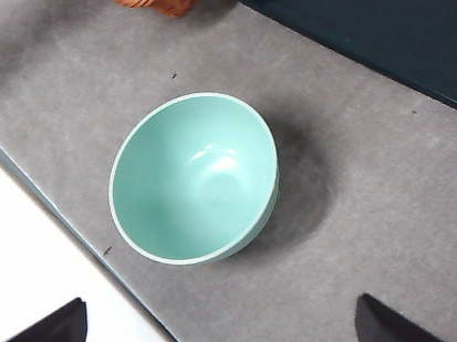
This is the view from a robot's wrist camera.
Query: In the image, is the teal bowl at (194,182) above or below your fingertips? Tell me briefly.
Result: In the image, the teal bowl at (194,182) is above the fingertips.
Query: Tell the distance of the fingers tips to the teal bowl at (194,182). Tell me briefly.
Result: Distance is 10.4 inches.
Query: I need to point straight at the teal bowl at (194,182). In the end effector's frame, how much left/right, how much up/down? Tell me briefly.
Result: Go 0.8 inches left and 2.3 inches down.
